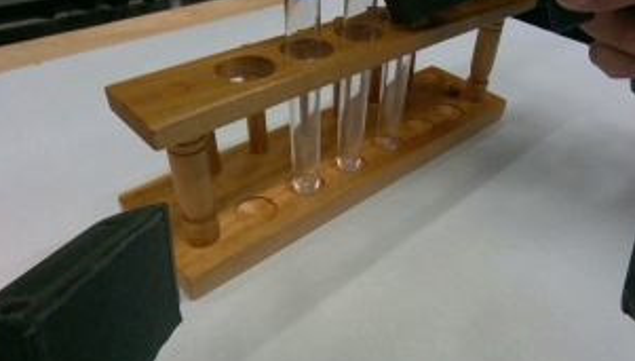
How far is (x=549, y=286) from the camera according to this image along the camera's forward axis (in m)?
0.203

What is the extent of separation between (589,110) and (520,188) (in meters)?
0.127

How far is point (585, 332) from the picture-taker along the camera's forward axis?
0.604ft

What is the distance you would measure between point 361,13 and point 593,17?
111 mm

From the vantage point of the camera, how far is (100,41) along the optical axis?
44.4 centimetres

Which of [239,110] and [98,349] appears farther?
[239,110]

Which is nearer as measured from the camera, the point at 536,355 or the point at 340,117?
the point at 536,355

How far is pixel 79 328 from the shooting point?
2.41 inches

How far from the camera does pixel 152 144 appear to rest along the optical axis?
14.8 cm

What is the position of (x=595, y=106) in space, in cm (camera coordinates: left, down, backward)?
(-21.4, -5.7, -33.7)

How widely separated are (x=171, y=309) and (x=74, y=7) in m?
2.259

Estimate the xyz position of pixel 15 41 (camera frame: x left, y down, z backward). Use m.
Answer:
(1.110, -0.513, -1.820)

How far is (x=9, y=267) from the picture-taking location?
21.1 centimetres

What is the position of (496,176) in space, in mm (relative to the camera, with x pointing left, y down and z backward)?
(-108, -3, -267)

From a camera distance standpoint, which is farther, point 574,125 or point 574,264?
point 574,125

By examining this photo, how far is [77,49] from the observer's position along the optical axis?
42.9cm

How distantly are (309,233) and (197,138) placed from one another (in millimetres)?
91

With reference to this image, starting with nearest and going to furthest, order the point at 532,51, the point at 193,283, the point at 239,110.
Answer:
the point at 239,110 < the point at 193,283 < the point at 532,51

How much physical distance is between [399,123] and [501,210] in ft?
0.242

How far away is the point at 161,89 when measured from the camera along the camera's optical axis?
16.2cm

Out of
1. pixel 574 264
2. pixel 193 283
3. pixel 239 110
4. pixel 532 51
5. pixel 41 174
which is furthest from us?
pixel 532 51

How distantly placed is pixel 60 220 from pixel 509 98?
30.5 cm

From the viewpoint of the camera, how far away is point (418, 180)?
262mm
